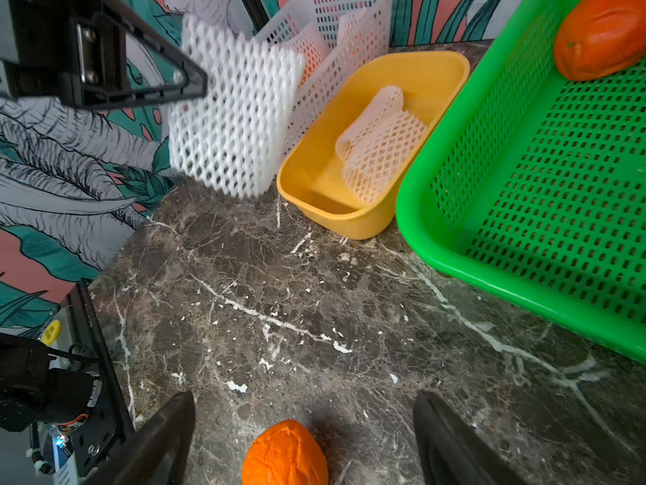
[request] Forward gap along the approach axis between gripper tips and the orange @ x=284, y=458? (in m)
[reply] approximately 0.056 metres
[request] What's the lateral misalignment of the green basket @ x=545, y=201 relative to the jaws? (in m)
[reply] 0.230 metres to the right
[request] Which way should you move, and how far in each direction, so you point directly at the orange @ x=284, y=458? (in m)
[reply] 0.014 metres to the left and 0.137 metres down
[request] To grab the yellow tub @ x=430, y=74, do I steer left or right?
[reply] right
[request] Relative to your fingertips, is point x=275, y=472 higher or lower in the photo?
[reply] lower
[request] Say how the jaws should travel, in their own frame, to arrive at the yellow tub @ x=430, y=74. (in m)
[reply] 0.166 metres to the right, 0.120 metres up and 0.352 metres forward
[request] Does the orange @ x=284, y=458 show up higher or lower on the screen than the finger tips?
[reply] lower
